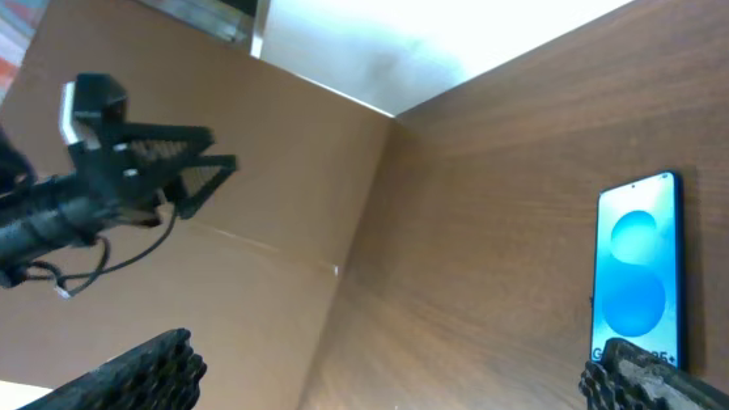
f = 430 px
<question>Tell me whether the phone sits left of the fingers.</question>
<answer>Nope</answer>
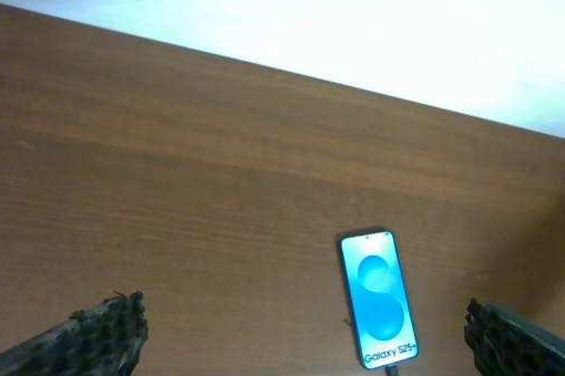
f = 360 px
<question>Tell me whether the phone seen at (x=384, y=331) sits left of the fingers.</question>
<answer>Nope</answer>
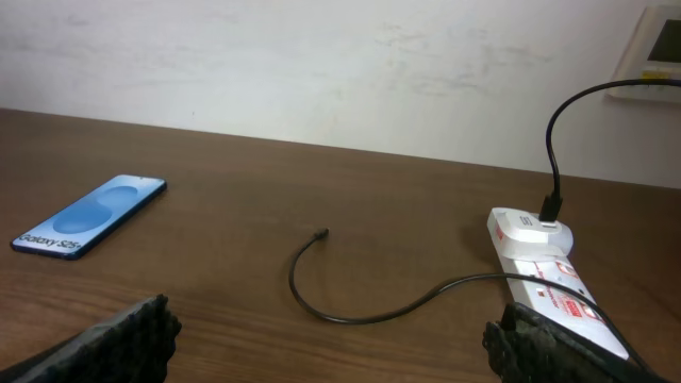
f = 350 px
<question>Tell me whether the phone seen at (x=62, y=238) sits left of the fingers.</question>
<answer>Yep</answer>
